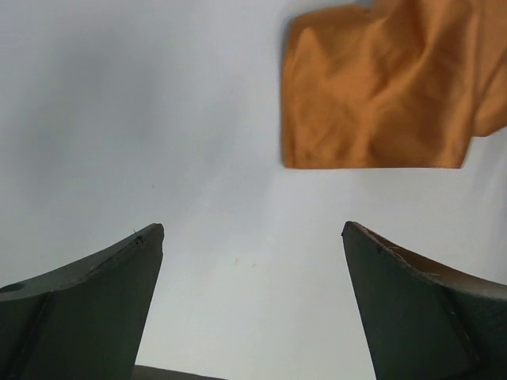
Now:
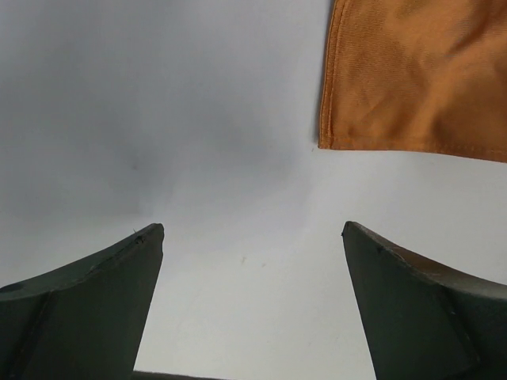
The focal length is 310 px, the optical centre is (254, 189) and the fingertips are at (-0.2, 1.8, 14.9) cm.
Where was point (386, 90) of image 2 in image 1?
[329, 125]
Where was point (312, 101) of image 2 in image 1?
[276, 135]
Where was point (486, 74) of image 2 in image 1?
[398, 110]
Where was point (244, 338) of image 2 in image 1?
[239, 337]
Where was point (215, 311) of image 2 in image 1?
[213, 310]
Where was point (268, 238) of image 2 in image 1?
[255, 242]
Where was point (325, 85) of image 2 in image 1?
[284, 123]
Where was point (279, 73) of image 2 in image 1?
[250, 117]
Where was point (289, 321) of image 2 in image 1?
[278, 320]
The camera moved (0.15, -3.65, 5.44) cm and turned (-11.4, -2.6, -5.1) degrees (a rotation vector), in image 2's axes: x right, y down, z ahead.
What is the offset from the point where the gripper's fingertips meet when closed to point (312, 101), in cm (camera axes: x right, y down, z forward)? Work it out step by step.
Match in image 1: (276, 135)
Lens distortion: small
With the camera's turn undone = (276, 135) rotated by (11.4, 2.6, 5.1) degrees = (300, 71)
Parallax in y = 71 - 101 = -30 px
Pixels from centre = 71 - 189 = -118 px
Depth = (focal length × move down - pixels from centre × move ahead) / parallax = (310 × (-3.65) - (-118) × 5.44) / (-30) = (-1131.5 - (-641.92)) / (-30) = -489.58 / (-30) = 16.3 cm
Right of the camera = (x - centre x) × depth / focal length = (312 - 254) × 16.3 / 310 = 3.0 cm
Down from the camera = (y - centre y) × depth / focal length = (101 - 189) × 16.3 / 310 = -4.6 cm
From the fingertips = (right, down, depth) - fingertips = (3.0, -4.6, 16.3) - (-0.2, 1.8, 14.9) = (3.2, -6.4, 1.4) cm
Between the fingers? no
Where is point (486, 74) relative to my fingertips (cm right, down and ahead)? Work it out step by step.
Match in image 1: (398, 110)
Lens distortion: small
With the camera's turn undone = (398, 110) rotated by (11.4, 2.6, 5.1) degrees = (437, 53)
Parallax in x = 437 - 486 = -49 px
Pixels from centre = 437 - 254 = 183 px
Depth = (focal length × move right - pixels from centre × move ahead) / parallax = (310 × 0.15 - 183 × 5.44) / (-49) = (46.5 - 995.52) / (-49) = -949.02 / (-49) = 19.4 cm
Right of the camera ≈ 14.8 cm
Down from the camera ≈ -7.2 cm
From the fingertips = (right, down, depth) - fingertips = (14.8, -7.2, 19.4) - (-0.2, 1.8, 14.9) = (15.0, -9.0, 4.5) cm
Between the fingers? no
